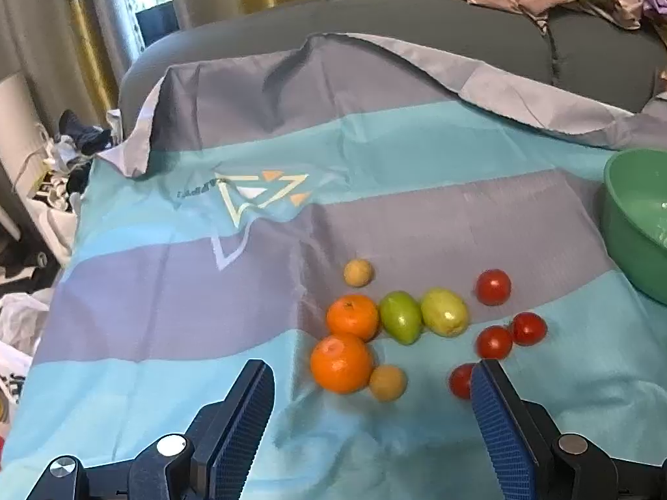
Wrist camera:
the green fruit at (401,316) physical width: 1.7 inches.
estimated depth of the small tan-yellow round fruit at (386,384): 11.0 inches.
